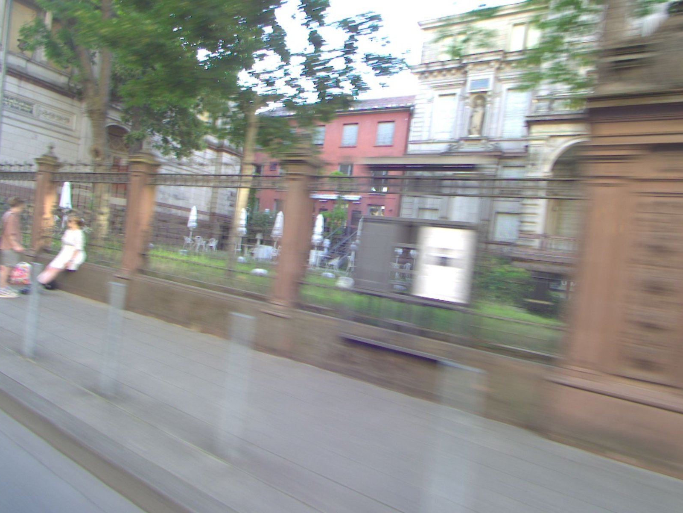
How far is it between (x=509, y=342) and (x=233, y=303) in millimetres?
3557

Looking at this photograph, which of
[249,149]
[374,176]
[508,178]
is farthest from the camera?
[249,149]

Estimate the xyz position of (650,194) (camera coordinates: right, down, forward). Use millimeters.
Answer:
(2555, -492, 3481)

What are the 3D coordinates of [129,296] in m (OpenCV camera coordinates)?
(-3.55, 0.65, 7.05)

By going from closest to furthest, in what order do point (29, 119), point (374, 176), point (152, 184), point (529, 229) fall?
1. point (374, 176)
2. point (152, 184)
3. point (529, 229)
4. point (29, 119)

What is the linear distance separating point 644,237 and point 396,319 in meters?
2.56

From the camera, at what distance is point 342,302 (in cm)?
577

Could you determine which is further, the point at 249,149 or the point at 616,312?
the point at 249,149

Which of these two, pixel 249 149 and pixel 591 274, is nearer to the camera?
pixel 591 274

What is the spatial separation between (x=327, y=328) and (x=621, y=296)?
296cm

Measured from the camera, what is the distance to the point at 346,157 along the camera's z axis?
5.17m

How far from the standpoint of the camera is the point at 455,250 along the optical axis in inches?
166

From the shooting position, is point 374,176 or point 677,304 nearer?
point 677,304

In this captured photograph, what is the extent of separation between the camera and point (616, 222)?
3538 mm

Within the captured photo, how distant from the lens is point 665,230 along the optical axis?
341cm

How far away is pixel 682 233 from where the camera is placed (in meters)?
3.38

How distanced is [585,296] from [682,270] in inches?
28.0

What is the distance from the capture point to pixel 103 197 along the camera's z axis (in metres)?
9.86

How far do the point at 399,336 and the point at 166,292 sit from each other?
3942 millimetres

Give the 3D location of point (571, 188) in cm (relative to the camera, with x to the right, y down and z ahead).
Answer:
(211, -60, 387)

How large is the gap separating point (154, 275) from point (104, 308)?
3.22 ft

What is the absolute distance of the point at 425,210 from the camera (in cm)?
435

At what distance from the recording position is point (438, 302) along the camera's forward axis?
4.22 meters
